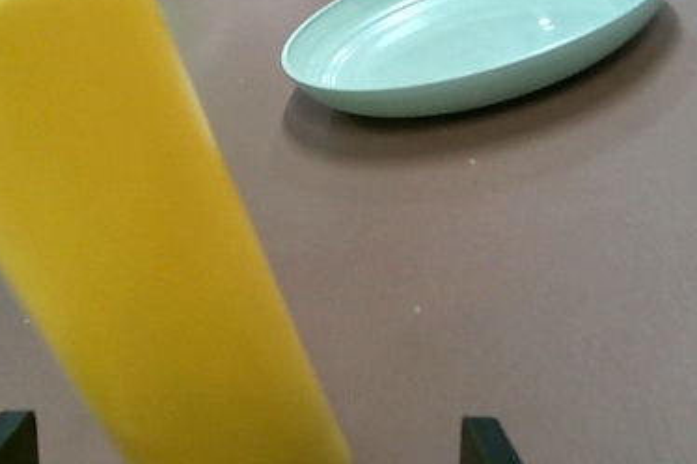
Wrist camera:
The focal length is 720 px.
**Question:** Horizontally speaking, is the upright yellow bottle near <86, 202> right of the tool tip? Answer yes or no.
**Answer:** No.

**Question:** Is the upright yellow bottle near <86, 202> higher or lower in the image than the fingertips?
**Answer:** Higher.

